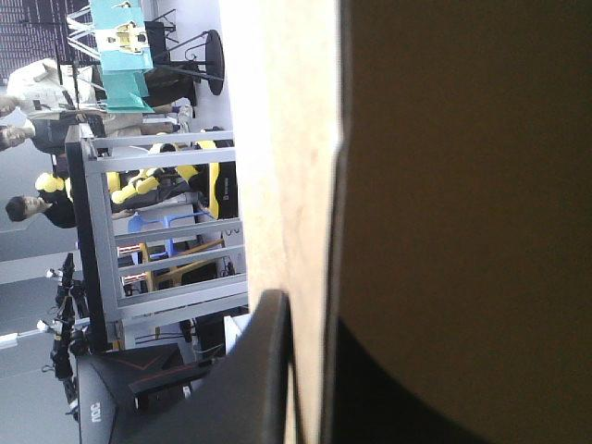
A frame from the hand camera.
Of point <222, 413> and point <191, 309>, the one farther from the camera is point <191, 309>.
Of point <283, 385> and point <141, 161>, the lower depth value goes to point <283, 385>.
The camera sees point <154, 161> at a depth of 1380 millimeters.
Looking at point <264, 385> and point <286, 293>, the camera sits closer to point <264, 385>.
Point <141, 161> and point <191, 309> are 535 millimeters apart.
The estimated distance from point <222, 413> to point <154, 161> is 1384 millimeters.
